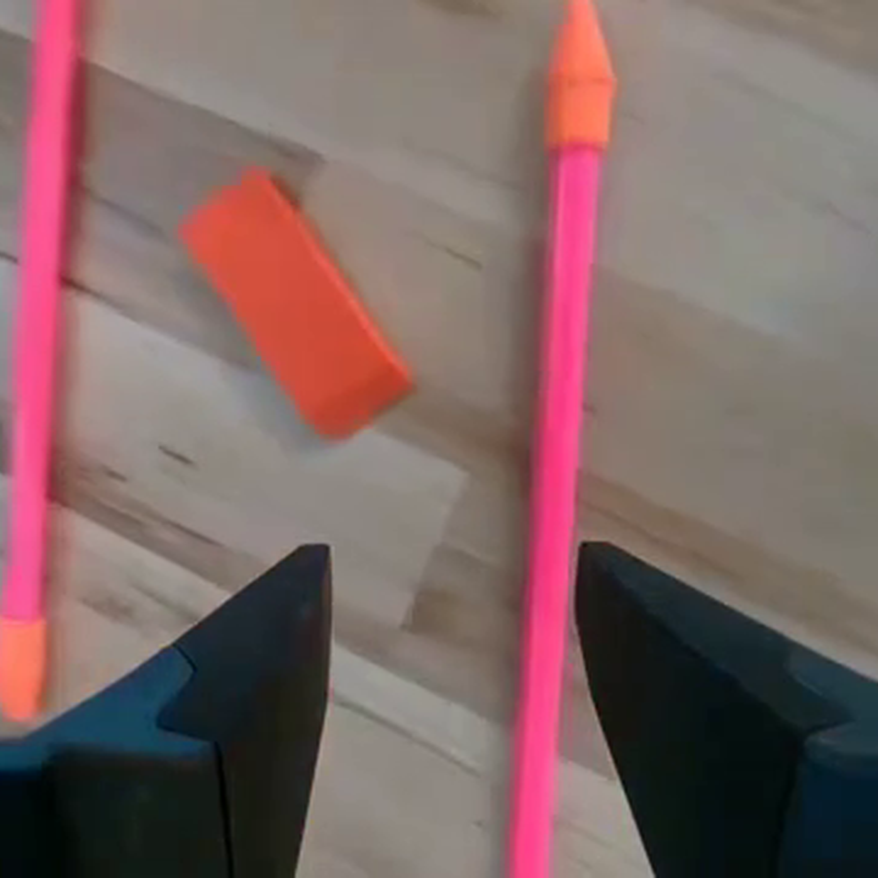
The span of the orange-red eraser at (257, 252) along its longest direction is 5.2cm.
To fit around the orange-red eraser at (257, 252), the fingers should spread 2.1cm.
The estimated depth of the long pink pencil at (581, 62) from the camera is 13.2cm.
